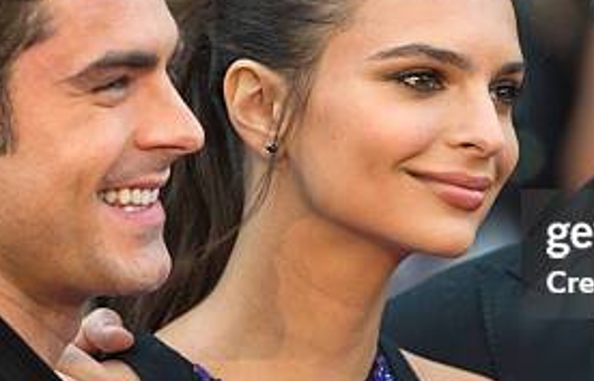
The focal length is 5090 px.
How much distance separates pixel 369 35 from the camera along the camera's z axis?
21.5 feet

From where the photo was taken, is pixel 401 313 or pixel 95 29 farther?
pixel 401 313

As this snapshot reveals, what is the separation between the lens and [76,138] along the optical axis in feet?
18.6

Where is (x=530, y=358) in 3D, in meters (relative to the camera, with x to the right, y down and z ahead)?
(0.32, 0.23, 6.93)

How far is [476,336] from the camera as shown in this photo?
707cm

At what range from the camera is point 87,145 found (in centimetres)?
568

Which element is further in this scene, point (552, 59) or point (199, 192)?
point (552, 59)

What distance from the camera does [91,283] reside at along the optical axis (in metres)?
5.75

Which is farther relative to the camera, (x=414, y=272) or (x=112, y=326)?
(x=414, y=272)

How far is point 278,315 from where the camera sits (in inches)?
260

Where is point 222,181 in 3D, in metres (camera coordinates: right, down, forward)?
(-0.10, -0.01, 6.89)

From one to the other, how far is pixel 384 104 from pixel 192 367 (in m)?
0.41

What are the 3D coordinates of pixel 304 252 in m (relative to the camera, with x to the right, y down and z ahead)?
(0.01, 0.08, 6.61)

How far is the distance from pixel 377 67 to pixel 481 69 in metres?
0.13

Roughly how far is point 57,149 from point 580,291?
1.49m

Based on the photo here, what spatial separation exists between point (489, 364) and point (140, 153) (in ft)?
4.32

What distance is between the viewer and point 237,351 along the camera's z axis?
655cm

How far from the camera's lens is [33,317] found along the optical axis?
5.76m

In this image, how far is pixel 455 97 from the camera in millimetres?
6473

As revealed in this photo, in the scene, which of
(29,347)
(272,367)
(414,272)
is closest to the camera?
(29,347)

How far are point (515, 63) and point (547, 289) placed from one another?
50cm

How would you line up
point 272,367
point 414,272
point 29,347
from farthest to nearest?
point 414,272 > point 272,367 > point 29,347

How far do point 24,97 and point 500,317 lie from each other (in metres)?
1.60
